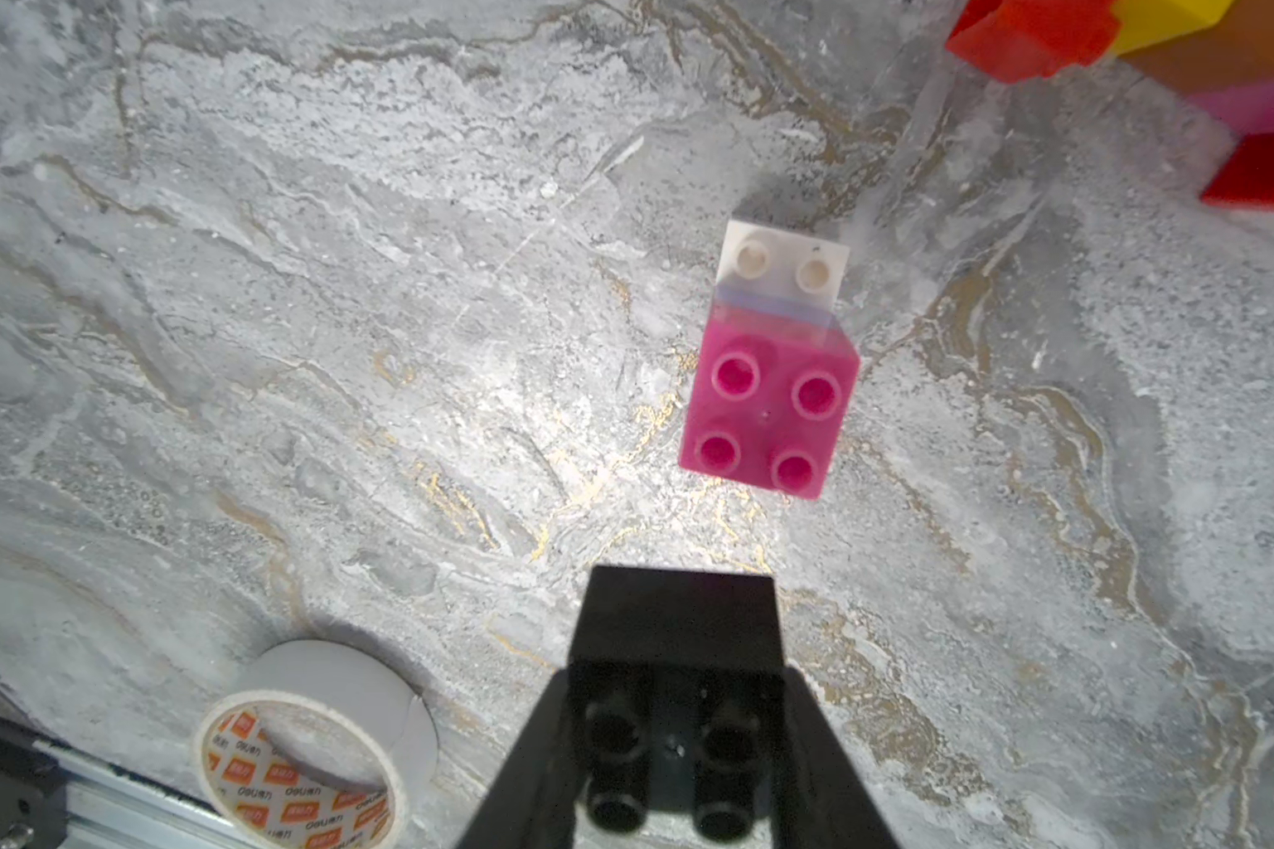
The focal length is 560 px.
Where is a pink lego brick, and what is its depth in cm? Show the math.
Pixel: (779, 369)
Endpoints: (694, 381), (844, 415)
Size in pixels = √((844 − 694)² + (415 − 381)²) = 154 px
True size ≈ 3.1 cm
Distance = focal length × true size ÷ size in pixels = 560 × 3.1 ÷ 154 = 11.3 cm
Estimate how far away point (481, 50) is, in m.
0.152
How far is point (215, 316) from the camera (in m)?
0.185
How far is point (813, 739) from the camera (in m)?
0.075
